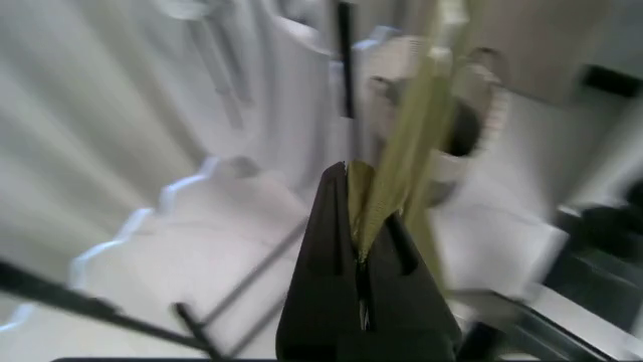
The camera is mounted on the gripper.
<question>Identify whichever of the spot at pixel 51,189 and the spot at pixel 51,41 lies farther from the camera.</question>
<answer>The spot at pixel 51,189.</answer>
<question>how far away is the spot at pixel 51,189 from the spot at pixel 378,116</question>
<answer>1030 mm.</answer>
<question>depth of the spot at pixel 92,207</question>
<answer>1135 mm.</answer>
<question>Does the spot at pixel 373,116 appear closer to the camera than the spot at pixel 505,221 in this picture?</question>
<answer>Yep.</answer>
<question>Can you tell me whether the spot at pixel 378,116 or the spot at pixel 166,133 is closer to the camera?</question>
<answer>The spot at pixel 378,116.</answer>
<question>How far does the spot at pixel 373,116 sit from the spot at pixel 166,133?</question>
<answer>755 mm.</answer>
